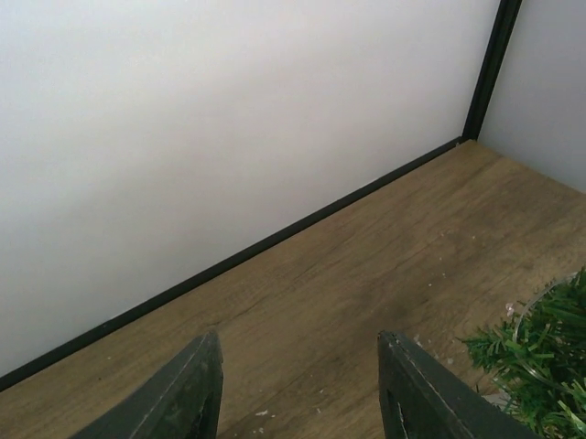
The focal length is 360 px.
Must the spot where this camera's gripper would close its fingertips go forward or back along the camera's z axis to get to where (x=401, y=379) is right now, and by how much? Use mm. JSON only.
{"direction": "back", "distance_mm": 21}

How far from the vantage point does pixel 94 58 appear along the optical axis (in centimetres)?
37.9

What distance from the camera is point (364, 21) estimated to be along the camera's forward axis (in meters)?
0.552

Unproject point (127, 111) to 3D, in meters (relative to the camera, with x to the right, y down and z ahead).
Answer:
(-0.203, -0.134, 0.428)

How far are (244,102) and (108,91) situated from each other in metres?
0.177

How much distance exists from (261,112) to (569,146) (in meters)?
0.660

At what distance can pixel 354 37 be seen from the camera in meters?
0.557

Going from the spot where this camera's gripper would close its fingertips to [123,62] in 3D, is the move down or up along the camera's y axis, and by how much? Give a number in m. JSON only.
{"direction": "up", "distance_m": 0.213}

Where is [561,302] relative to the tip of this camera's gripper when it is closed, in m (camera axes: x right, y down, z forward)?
(0.175, 0.018, 0.139)

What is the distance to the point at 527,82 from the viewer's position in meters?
0.761

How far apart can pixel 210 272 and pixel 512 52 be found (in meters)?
0.778

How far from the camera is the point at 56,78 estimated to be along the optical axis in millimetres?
370

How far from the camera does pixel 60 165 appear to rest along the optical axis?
42.0 cm

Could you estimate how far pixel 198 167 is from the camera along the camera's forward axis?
52.8 cm

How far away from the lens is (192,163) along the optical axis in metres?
0.519

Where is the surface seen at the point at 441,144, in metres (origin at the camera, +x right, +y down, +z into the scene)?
(0.361, -0.194, 0.890)

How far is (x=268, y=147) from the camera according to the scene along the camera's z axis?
584mm

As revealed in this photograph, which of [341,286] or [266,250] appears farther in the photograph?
[266,250]

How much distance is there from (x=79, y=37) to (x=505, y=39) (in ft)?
2.609

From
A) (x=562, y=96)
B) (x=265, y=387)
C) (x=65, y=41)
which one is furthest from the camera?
(x=562, y=96)

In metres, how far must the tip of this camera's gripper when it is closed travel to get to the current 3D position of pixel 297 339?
0.454

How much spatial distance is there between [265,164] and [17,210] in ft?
1.118

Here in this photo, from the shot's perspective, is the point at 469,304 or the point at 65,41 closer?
the point at 65,41

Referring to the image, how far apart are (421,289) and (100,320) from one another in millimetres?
526

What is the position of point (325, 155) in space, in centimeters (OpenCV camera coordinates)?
(5.3, -12.6, 66.9)

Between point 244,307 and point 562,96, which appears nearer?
point 244,307

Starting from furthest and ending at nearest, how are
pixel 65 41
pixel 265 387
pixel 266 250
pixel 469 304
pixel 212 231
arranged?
1. pixel 266 250
2. pixel 212 231
3. pixel 469 304
4. pixel 265 387
5. pixel 65 41
